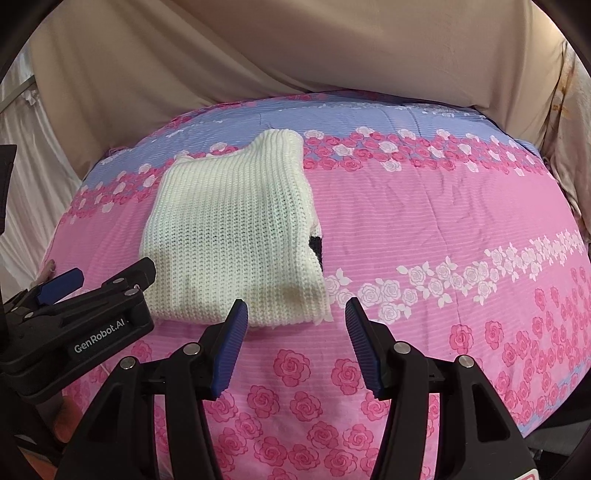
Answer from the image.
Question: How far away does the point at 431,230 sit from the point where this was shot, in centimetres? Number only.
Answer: 24.2

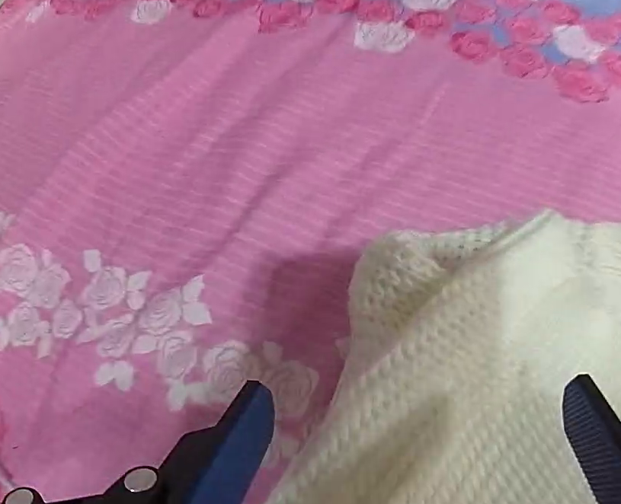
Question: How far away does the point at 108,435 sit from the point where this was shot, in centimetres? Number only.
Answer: 18.4

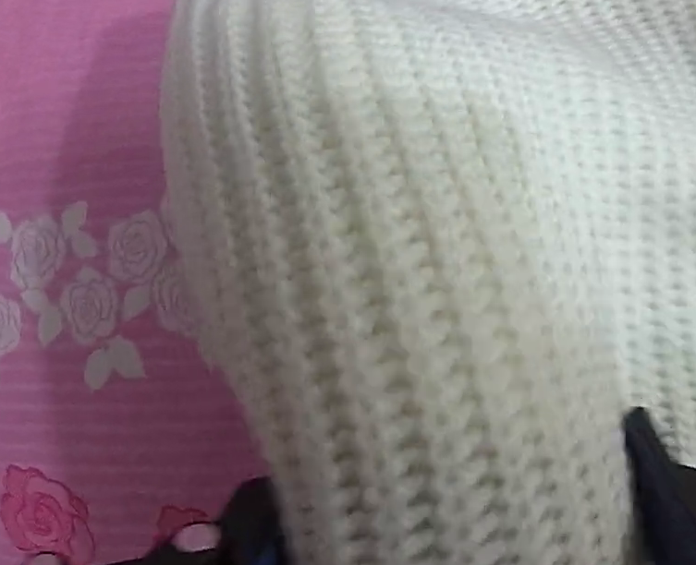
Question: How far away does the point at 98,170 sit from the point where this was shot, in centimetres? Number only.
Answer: 18.2

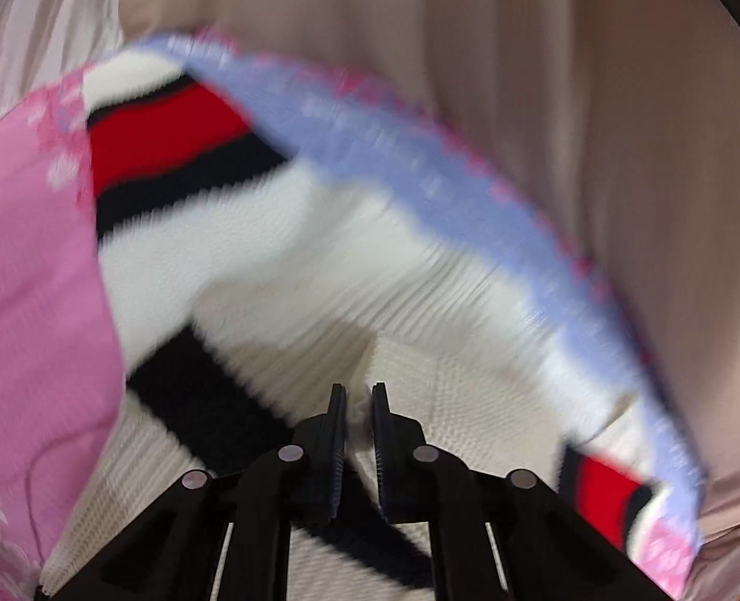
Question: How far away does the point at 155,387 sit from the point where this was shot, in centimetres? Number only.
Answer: 10.9

